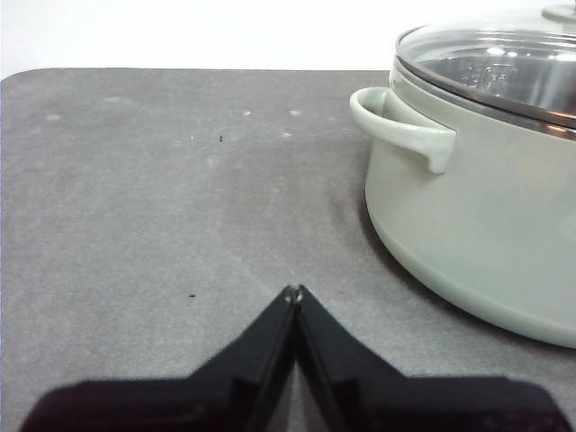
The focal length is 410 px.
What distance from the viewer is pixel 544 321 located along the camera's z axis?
21.1 cm

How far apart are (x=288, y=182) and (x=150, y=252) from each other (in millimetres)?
146

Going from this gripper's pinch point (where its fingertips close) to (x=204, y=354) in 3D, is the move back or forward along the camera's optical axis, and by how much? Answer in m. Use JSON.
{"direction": "forward", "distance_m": 0.098}

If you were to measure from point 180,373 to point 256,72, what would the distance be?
55.5 cm

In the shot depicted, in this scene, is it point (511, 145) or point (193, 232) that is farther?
point (193, 232)

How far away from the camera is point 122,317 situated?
251 millimetres

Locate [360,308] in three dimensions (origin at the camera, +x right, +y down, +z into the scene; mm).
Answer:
(42, 59, 263)

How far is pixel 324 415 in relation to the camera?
0.275 ft

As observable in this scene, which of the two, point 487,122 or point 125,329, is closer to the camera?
point 487,122

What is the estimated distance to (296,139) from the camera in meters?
0.470

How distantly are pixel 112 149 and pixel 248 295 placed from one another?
0.258 m

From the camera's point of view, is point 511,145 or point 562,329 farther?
point 562,329

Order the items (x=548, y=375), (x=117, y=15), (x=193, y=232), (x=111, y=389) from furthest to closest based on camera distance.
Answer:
(x=117, y=15) > (x=193, y=232) > (x=548, y=375) > (x=111, y=389)

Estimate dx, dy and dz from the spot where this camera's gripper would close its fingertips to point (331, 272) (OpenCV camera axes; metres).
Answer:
(0.026, 0.013, 0.156)

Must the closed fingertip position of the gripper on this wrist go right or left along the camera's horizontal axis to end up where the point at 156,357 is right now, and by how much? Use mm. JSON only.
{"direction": "left", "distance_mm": 77}

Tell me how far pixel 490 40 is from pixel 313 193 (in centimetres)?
18.6

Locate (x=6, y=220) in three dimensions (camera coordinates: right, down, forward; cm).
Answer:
(-22.7, 0.3, 32.3)

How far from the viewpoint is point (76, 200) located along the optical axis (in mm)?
351

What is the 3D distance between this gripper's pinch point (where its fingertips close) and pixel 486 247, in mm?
123

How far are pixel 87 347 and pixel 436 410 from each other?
0.230 meters

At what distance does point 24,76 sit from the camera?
24.44 inches

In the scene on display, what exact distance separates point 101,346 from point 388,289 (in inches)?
7.10

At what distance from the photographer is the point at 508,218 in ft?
0.639

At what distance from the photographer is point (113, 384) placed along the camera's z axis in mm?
57

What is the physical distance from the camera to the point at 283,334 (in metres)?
0.099

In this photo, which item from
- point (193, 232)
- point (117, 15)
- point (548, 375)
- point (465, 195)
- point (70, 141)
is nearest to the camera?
point (465, 195)

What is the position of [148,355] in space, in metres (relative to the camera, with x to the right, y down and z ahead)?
(-0.082, 0.078, 0.230)
